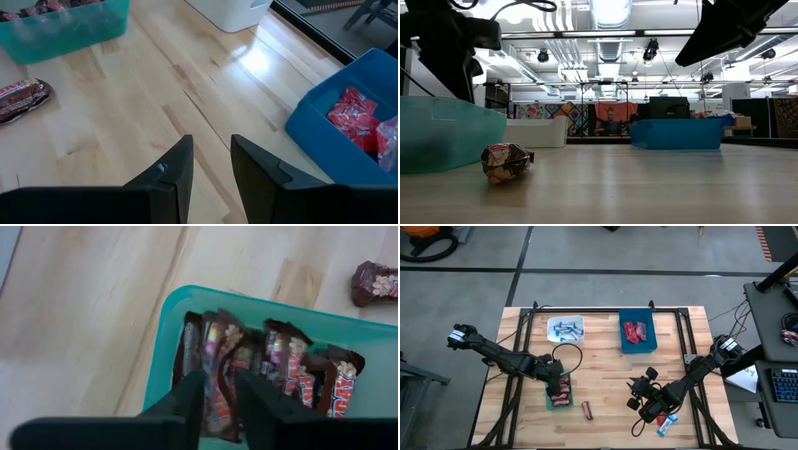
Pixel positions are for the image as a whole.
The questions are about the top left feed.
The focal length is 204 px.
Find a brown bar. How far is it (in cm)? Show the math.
Pixel: (22, 99)
Endpoints: (16, 82), (28, 111)
Size in the image = √((28 - 16)² + (111 - 82)²) = 31 px
Physical size ≈ 3.5 cm
Distance = focal length × physical size / size in the image = 204 × 3.5 / 31 = 23.0 cm
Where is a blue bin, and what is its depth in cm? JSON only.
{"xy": [348, 143], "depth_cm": 22.1}
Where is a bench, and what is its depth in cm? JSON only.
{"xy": [155, 106], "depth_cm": 27.7}
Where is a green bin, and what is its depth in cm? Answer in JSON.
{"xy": [62, 28], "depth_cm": 26.5}
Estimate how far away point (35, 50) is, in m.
0.265
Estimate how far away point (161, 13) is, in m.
0.409
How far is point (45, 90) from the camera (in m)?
0.238
